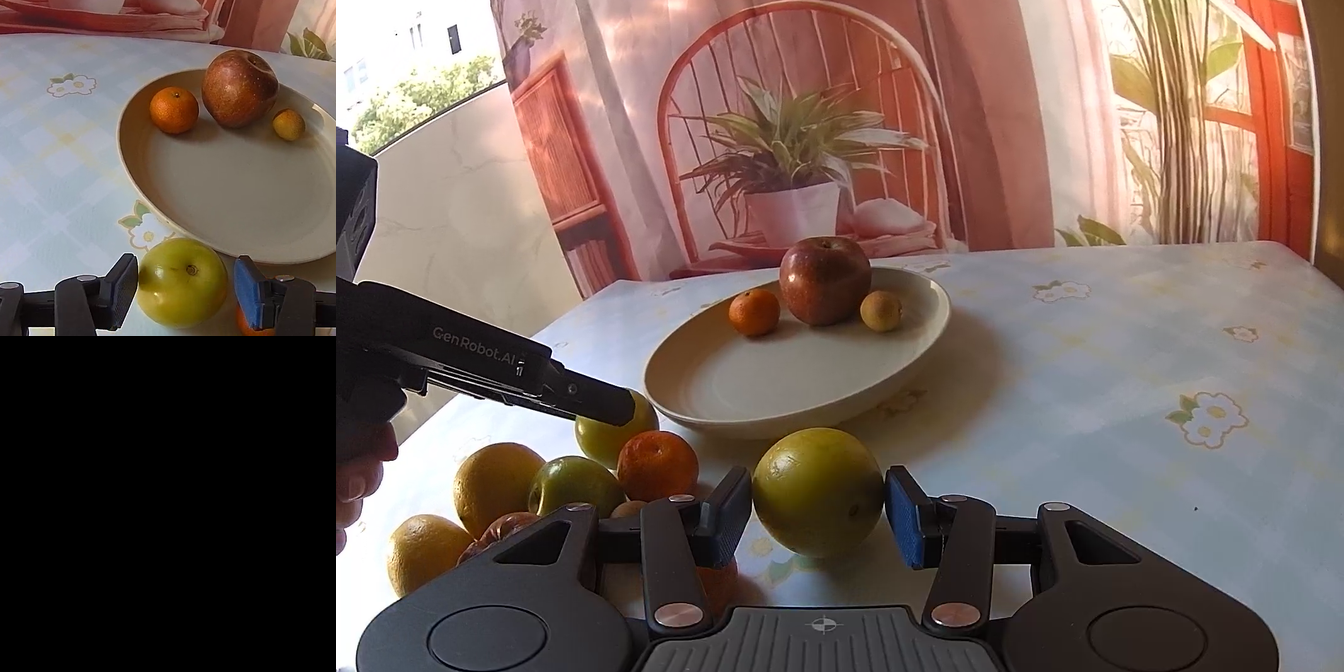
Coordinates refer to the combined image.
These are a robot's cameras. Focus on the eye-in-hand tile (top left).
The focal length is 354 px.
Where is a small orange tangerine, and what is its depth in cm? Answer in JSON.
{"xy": [174, 110], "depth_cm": 25.8}
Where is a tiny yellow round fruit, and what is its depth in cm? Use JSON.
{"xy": [289, 125], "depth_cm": 28.4}
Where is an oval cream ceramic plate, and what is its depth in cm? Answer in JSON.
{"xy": [252, 219], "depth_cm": 23.6}
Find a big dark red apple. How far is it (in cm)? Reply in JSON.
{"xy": [239, 90], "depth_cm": 25.8}
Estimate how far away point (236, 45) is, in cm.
55.2
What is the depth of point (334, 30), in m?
0.543
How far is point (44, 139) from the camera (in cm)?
25.6
